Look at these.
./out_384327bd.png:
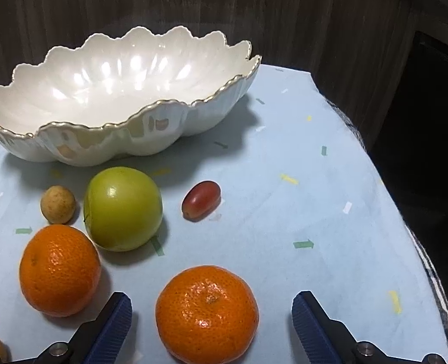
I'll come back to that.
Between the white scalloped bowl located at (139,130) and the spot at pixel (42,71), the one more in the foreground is the white scalloped bowl located at (139,130).
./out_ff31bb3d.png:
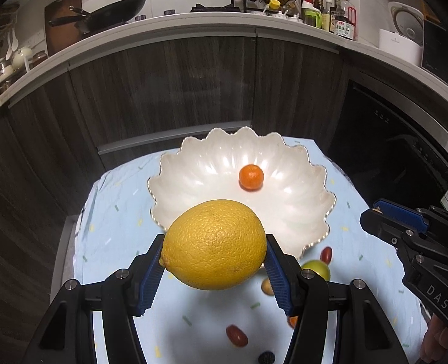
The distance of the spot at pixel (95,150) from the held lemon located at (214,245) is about 0.684m.
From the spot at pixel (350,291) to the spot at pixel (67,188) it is 0.950m.
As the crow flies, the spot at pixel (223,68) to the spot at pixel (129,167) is 0.396m.
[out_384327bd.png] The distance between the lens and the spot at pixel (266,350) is 0.108m.
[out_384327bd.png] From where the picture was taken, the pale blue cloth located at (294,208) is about 0.179m away.
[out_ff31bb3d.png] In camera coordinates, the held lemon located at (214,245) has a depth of 0.084m.
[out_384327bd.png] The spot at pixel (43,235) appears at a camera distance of 0.106m.
